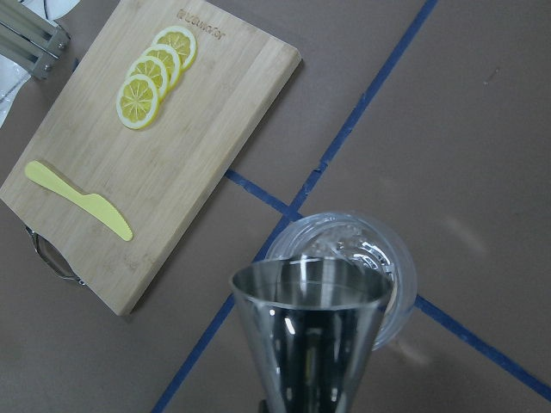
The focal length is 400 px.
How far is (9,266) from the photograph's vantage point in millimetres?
487

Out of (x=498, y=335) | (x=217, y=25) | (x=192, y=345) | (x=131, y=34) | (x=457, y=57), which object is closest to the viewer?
(x=498, y=335)

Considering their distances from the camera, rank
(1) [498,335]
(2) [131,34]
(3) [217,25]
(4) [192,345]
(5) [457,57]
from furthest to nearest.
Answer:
(2) [131,34], (3) [217,25], (4) [192,345], (5) [457,57], (1) [498,335]

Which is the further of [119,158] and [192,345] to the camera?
[119,158]

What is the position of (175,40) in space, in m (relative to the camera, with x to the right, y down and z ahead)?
(-0.112, -0.187, 0.444)

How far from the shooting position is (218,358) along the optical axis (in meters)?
0.39

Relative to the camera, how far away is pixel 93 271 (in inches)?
16.94

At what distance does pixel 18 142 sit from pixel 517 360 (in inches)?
23.29

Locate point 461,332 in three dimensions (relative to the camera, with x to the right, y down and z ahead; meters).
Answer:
(0.154, 0.103, 0.332)

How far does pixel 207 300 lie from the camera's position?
404 mm

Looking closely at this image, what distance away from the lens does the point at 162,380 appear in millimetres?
406

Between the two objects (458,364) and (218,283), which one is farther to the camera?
(218,283)

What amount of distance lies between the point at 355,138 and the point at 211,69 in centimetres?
17.3

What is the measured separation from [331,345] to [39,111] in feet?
1.65

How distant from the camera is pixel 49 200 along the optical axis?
46.2 cm

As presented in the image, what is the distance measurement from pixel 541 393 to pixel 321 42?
368 millimetres

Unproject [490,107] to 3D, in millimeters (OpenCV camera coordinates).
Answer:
(189, -90, 353)

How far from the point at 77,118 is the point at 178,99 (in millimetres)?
132

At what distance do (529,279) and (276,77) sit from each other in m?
0.29

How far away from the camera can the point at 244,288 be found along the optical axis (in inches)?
8.20

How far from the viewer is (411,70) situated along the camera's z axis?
1.246 ft

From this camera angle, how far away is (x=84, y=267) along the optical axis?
0.43 meters

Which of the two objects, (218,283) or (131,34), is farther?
(131,34)
